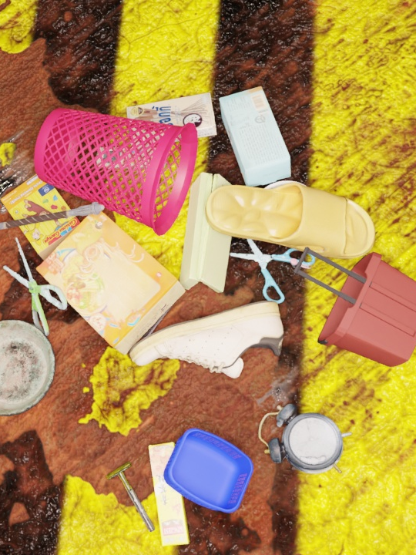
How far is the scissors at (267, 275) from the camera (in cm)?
114.5
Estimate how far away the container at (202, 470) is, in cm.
103.4
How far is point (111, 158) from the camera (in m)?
1.23
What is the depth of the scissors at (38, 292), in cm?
115.4
